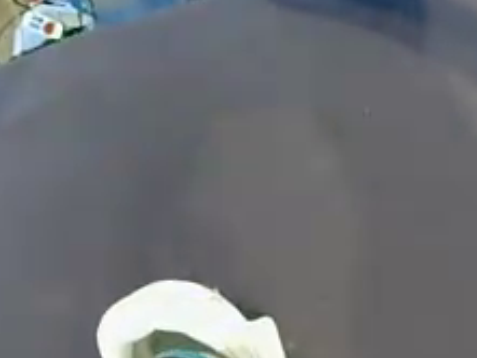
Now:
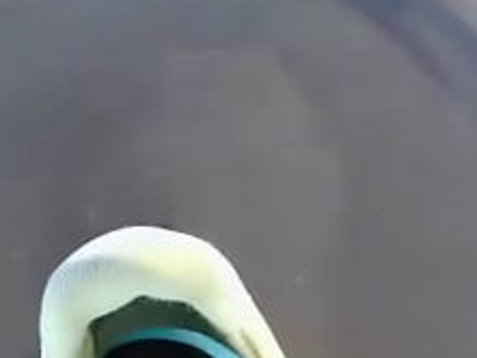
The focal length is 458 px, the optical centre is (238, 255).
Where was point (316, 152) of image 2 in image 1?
[356, 188]
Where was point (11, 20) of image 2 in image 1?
[91, 93]
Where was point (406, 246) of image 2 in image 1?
[440, 266]
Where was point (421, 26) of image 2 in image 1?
[458, 50]
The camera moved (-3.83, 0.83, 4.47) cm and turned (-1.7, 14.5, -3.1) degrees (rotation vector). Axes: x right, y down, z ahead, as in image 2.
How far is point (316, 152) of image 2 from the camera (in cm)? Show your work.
In image 1: (356, 188)
Lens distortion: small
With the camera's turn undone = (356, 188) rotated by (1.7, -14.5, 3.1) degrees = (242, 180)
Shift in x = 242 - 316 = -74 px
Pixels from centre = 242 - 238 = 4 px
Depth = (focal length * move right - pixels from centre * move ahead) / shift = (458 * (-3.83) - 4 * 4.47) / (-74) = (-1754.14 - 17.88) / (-74) = -1772.02 / (-74) = 23.9 cm
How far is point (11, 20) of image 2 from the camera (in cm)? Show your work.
In image 1: (91, 93)
Lens distortion: too large to triangulate
Estimated depth ~ 24.2 cm
